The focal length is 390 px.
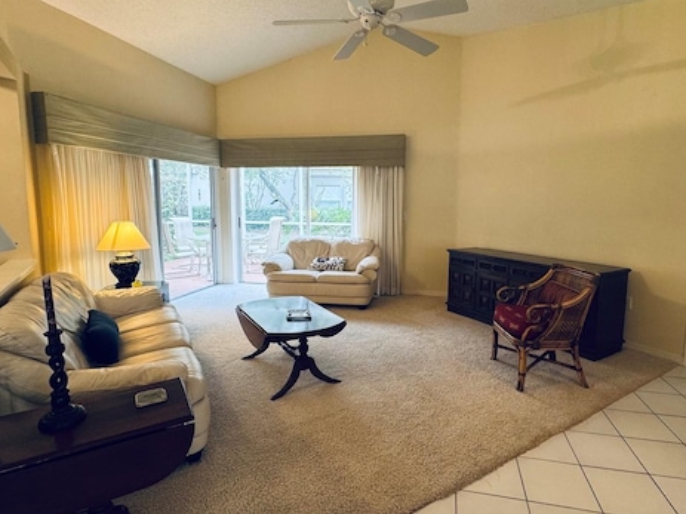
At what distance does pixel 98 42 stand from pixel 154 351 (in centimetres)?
318

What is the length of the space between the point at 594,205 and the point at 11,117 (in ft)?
16.3

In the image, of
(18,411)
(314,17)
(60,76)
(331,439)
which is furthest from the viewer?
(314,17)

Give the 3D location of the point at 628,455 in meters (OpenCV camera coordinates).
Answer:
(1.56, 1.08, 2.07)

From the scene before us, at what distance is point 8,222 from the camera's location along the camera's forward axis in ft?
10.2

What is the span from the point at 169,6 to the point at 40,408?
346cm

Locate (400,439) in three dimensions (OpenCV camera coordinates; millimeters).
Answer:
(341, 1041, 2270)

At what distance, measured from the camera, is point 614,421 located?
93.8 inches

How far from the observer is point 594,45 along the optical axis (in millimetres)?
3493

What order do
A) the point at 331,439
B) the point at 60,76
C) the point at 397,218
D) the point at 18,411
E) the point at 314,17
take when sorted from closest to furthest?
the point at 18,411 < the point at 331,439 < the point at 60,76 < the point at 314,17 < the point at 397,218

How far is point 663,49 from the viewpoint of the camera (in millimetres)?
3039

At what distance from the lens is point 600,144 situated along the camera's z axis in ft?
11.6

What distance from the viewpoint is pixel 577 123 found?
3.71m

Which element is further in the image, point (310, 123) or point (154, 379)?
point (310, 123)

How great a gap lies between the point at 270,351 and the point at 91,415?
6.77 feet

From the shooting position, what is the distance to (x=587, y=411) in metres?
2.49

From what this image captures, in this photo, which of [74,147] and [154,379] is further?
[74,147]

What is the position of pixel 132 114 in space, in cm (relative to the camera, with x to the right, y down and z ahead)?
(-223, -153, 428)

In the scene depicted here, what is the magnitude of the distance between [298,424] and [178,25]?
388 cm

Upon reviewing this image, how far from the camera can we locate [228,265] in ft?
20.0

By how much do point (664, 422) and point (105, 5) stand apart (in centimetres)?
526

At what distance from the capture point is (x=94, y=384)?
5.93 ft
